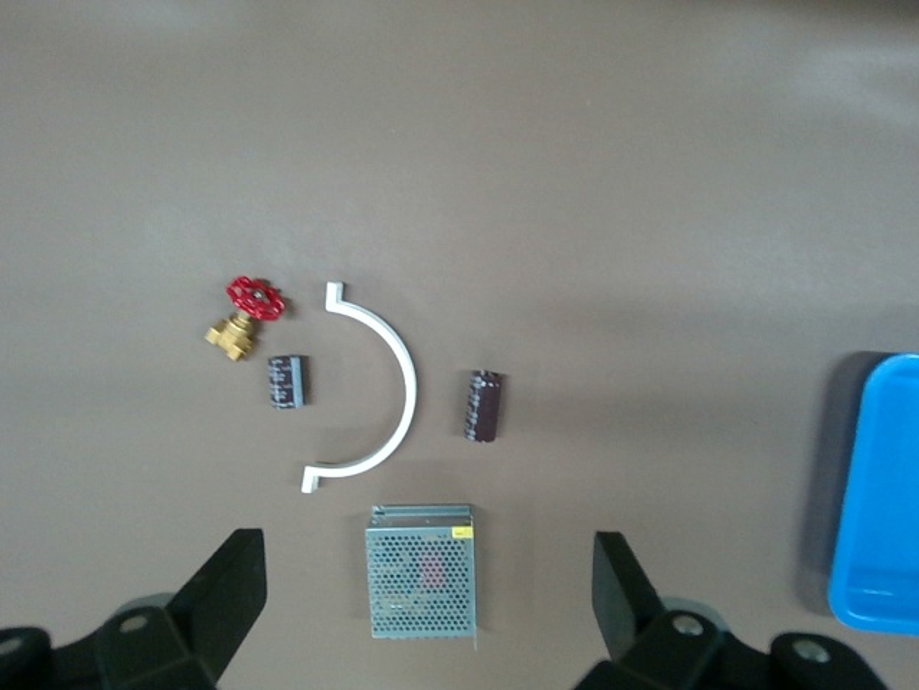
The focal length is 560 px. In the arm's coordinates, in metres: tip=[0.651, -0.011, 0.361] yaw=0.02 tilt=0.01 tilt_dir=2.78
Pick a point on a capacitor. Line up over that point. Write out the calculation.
Capacitor: pixel (483, 406)
Where the gripper would land: (458, 384)
Error right in the picture ~ 0.022 m
Error up in the picture ~ -0.015 m
Picture right, in the arm's axes = (cos(yaw), sin(yaw)) = (cos(0.02), sin(0.02)) = (1.000, 0.020)
Picture up, in the arm's axes = (-sin(yaw), cos(yaw)) = (-0.020, 1.000)
Move = error right * picture right + error up * picture up = 0.022 * (1.000, 0.020) + (-0.015) * (-0.020, 1.000) = (0.022, -0.015) m
Goal = tip + move = (0.651, -0.011) + (0.022, -0.015) = (0.673, -0.026) m
Length of the move = sqrt(0.022**2 + (-0.015)**2) = 0.027 m
Lined up before moving (within 0.02 m)? 0.027 >= 0.02, so no
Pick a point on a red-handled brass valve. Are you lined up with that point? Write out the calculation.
Red-handled brass valve: pixel (260, 302)
Where the gripper would land: (458, 384)
Error right in the picture ~ -0.170 m
Error up in the picture ~ 0.080 m
Picture right, in the arm's axes = (cos(yaw), sin(yaw)) = (cos(0.02), sin(0.02)) = (1.000, 0.020)
Picture up, in the arm's axes = (-sin(yaw), cos(yaw)) = (-0.020, 1.000)
Move = error right * picture right + error up * picture up = -0.170 * (1.000, 0.020) + 0.080 * (-0.020, 1.000) = (-0.172, 0.077) m
Goal = tip + move = (0.651, -0.011) + (-0.172, 0.077) = (0.479, 0.066) m
Length of the move = sqrt((-0.172)**2 + 0.077**2) = 0.188 m
Lined up (within 0.02 m)? 0.188 >= 0.02, so no
